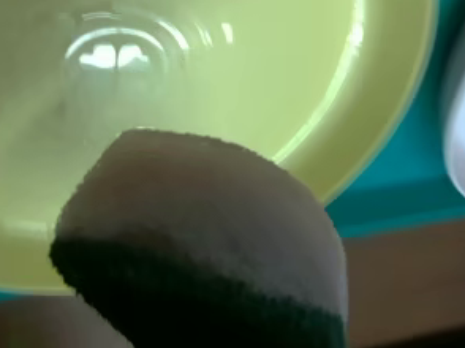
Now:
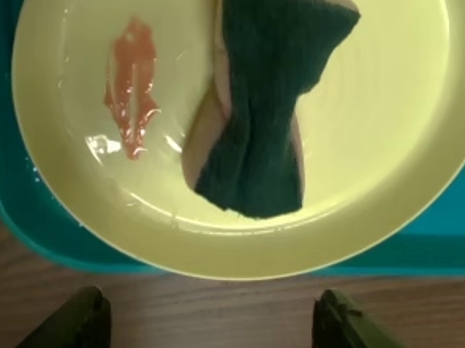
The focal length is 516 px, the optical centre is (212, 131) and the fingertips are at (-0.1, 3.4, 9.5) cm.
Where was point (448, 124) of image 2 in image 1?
[371, 77]
